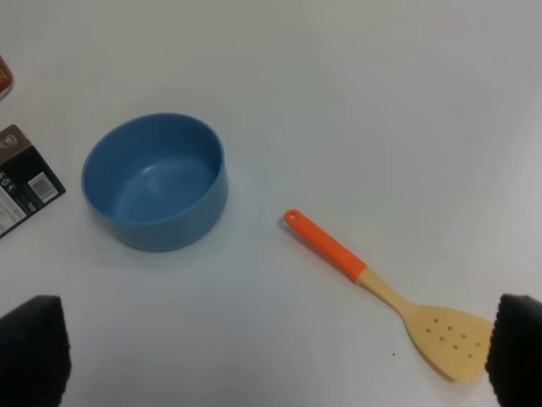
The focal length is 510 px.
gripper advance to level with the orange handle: 10.0 in.
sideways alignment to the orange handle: Right 1.9 in.
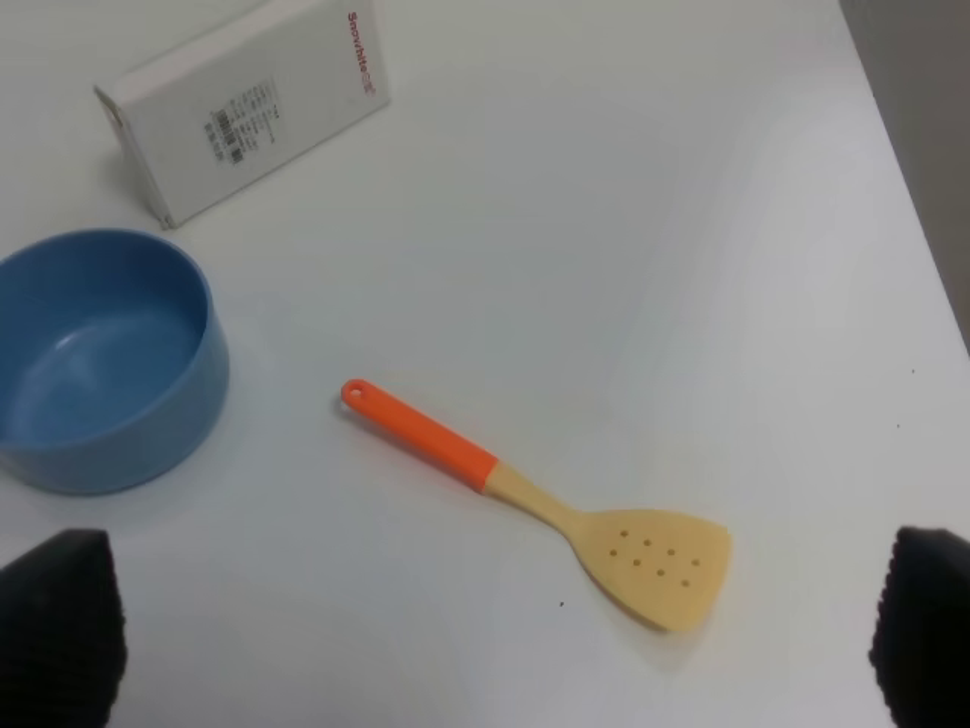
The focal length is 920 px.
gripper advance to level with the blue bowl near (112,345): 12.5 in.
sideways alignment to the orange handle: Left 1.8 in.
